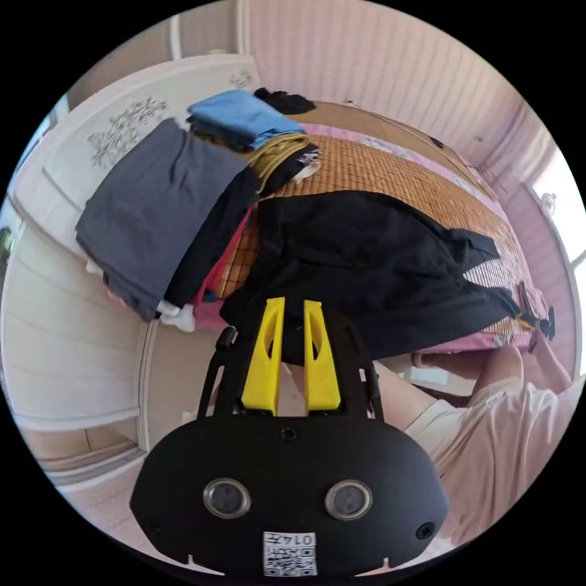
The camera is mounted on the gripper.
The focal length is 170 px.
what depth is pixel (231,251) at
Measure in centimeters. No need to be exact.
37 cm
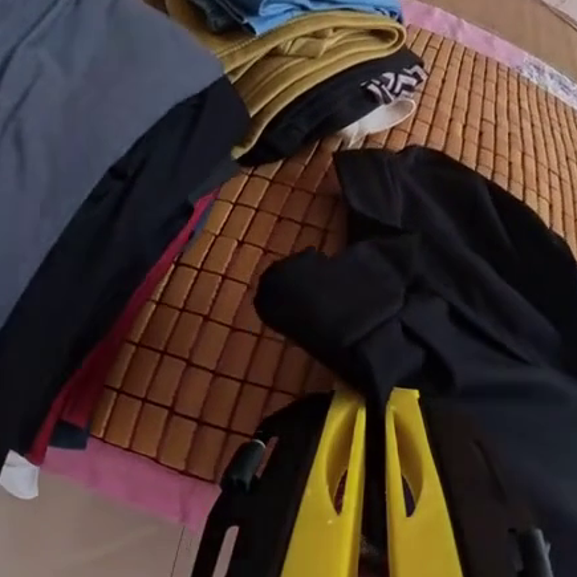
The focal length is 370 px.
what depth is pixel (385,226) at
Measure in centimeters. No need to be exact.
35 cm
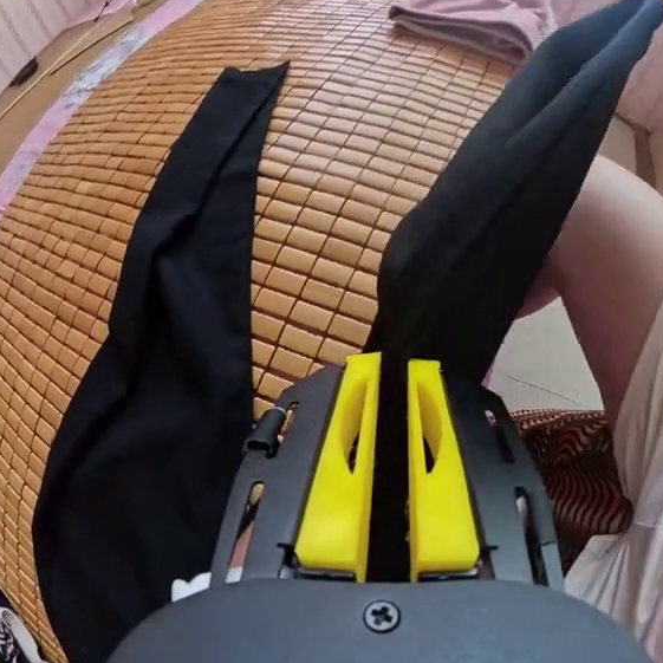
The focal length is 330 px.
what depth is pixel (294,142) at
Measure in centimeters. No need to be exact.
42 cm
